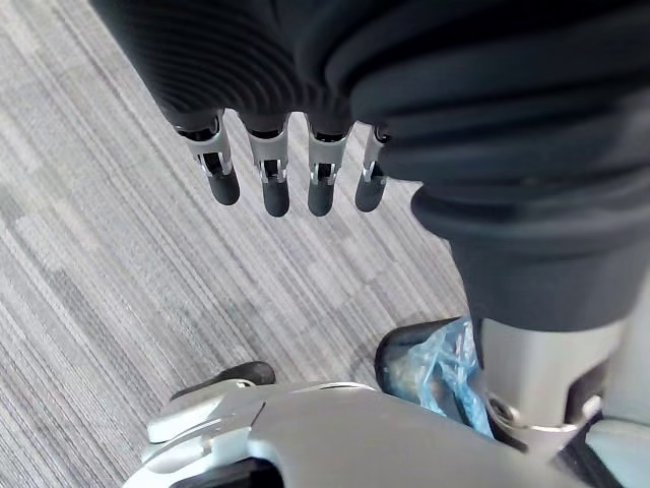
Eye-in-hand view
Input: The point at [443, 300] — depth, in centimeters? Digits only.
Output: 74.7
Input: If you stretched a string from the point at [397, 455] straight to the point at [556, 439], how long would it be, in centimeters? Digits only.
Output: 5.6
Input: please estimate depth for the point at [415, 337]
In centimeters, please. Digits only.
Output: 61.6
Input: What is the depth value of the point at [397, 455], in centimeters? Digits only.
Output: 6.1
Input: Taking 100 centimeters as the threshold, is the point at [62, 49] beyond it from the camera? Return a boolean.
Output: false
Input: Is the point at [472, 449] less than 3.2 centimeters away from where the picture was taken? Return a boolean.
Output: false
